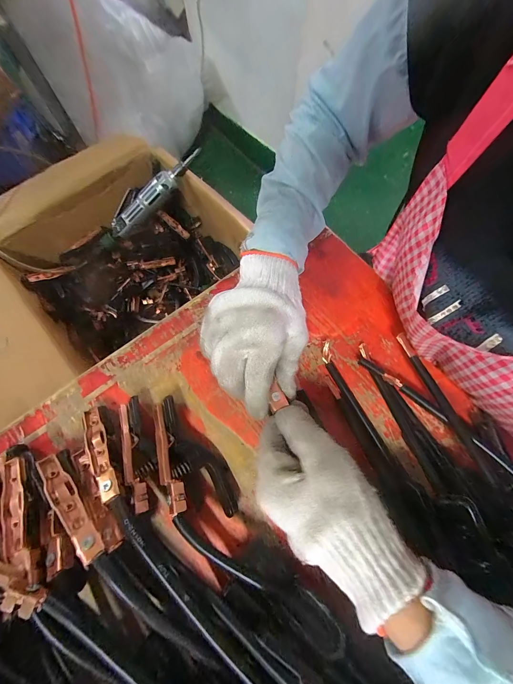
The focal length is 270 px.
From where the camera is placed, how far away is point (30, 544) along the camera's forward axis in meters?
0.20

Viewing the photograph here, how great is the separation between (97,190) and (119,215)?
0.06 m

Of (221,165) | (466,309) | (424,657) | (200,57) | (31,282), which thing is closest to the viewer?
(424,657)

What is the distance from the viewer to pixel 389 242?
29.2 cm

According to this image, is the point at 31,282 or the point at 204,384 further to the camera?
the point at 31,282

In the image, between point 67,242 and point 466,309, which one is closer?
point 466,309

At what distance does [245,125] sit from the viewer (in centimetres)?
127.9

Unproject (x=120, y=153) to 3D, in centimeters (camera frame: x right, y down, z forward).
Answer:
(-25.0, -34.8, 49.9)

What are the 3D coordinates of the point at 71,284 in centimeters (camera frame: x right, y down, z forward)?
(-35.7, -11.1, 52.2)

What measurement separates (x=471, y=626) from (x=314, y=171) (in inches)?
13.17

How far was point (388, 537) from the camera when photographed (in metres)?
0.15

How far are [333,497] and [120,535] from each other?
6.27 inches

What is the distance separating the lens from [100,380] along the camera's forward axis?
0.29 meters

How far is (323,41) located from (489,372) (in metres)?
1.14

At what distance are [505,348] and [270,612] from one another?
250 mm

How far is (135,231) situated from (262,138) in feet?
3.92

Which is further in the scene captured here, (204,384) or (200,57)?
(200,57)

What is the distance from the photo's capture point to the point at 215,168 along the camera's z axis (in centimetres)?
142.8

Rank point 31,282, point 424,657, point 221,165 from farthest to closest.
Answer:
point 221,165 → point 31,282 → point 424,657

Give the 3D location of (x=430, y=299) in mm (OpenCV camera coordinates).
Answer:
(141, -35, 219)

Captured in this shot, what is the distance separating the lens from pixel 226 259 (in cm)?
57.5

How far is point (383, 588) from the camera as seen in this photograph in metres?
0.14

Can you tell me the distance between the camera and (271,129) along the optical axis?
1371 millimetres
